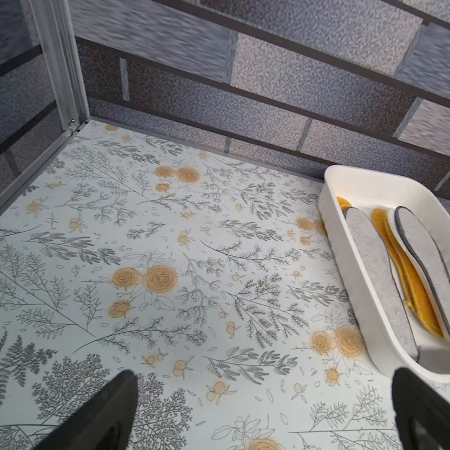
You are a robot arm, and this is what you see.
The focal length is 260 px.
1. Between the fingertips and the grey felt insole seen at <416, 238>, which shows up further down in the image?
the fingertips
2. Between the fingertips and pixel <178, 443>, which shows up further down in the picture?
pixel <178, 443>
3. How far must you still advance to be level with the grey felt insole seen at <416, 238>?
13.2 in
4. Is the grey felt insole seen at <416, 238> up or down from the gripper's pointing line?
down
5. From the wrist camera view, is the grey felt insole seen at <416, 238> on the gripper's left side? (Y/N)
N
